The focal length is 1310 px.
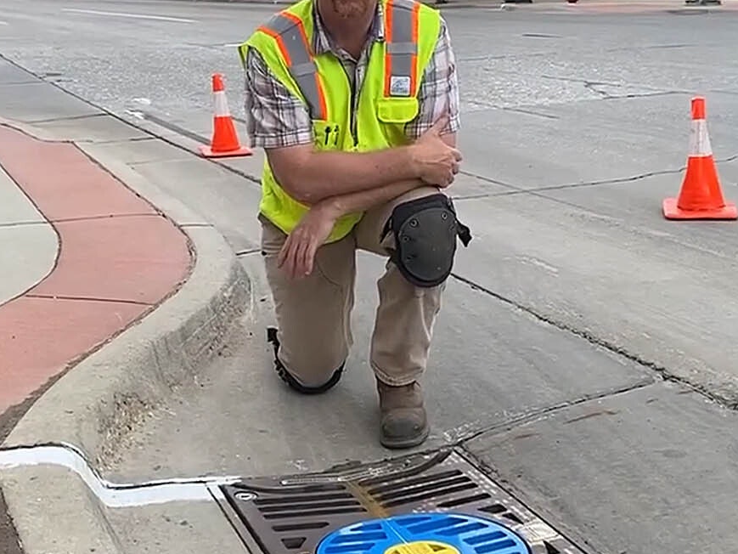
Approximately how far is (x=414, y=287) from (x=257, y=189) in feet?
15.9

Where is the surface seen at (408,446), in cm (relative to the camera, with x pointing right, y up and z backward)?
(13, -54, -418)

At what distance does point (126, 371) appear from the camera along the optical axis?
4357mm

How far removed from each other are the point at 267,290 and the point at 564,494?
2.63 metres

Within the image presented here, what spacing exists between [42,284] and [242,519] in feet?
7.42

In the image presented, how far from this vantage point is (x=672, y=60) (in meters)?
16.6

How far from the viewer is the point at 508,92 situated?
1377cm

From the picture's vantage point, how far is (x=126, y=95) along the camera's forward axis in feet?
50.0

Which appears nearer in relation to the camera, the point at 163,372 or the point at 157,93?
the point at 163,372

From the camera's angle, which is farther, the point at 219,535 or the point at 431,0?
the point at 431,0

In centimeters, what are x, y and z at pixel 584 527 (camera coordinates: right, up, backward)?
(59, -68, -358)

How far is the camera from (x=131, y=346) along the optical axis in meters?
4.56

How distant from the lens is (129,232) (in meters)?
6.58

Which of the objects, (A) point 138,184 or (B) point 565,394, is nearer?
(B) point 565,394

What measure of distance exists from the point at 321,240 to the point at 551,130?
7.08 m

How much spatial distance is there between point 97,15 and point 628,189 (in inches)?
1389

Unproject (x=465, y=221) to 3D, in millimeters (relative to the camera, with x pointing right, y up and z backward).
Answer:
(558, 321, -7528)

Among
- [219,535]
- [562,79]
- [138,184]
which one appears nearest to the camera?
[219,535]

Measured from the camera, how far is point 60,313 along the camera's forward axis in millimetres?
5102

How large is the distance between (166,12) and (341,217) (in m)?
40.3

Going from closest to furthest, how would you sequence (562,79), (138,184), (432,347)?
(432,347) < (138,184) < (562,79)

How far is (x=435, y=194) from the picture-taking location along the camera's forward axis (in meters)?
4.09

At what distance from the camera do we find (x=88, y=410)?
4.00 metres
